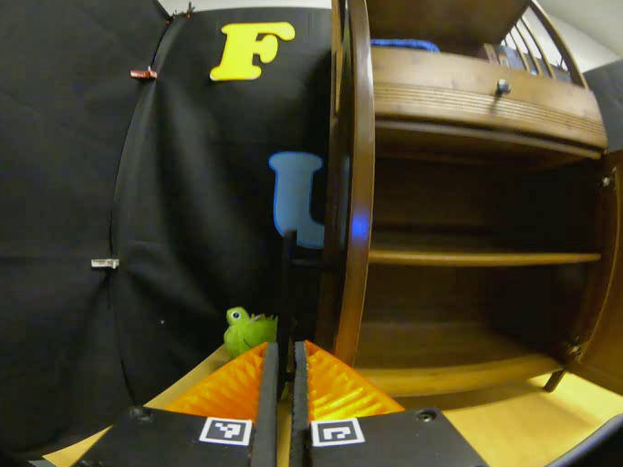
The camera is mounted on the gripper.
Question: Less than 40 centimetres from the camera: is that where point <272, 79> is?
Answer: No

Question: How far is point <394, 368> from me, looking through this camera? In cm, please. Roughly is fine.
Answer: It's roughly 56 centimetres from the lens.

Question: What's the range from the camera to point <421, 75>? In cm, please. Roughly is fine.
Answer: I'd say 39 centimetres.

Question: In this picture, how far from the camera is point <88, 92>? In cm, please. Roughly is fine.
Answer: The camera is 55 centimetres from point <88, 92>.

